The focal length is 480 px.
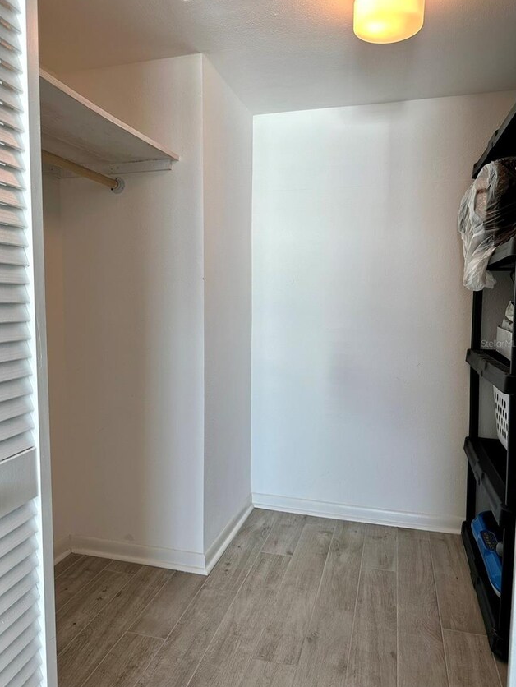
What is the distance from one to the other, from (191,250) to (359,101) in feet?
3.97

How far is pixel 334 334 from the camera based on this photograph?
2.65 m

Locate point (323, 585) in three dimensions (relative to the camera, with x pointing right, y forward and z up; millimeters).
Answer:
(282, 2080, -1045)

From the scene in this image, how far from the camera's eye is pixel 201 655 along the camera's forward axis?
1.67 meters

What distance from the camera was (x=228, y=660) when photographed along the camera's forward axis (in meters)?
1.65

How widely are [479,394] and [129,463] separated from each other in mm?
1758

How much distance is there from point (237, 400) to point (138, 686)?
4.37ft

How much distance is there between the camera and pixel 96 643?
67.9 inches

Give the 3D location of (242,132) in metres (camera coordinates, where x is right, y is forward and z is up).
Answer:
(-0.08, 2.52, 1.10)

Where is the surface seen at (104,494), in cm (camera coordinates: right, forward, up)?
(-73, 231, -72)

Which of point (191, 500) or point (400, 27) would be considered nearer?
point (400, 27)

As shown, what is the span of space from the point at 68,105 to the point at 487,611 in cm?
225

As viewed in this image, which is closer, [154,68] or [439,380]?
[154,68]

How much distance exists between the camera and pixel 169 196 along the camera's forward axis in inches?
81.9

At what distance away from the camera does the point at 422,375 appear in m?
2.53

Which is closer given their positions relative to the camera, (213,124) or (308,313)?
(213,124)

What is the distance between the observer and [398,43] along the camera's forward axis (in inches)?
73.8

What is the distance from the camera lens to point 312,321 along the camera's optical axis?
2673mm

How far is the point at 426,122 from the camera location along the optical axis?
7.97 feet

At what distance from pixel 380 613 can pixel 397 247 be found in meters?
1.70

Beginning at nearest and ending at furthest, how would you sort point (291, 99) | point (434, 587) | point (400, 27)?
1. point (400, 27)
2. point (434, 587)
3. point (291, 99)

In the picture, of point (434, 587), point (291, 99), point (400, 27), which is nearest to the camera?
point (400, 27)

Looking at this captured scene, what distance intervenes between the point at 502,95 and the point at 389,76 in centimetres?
60
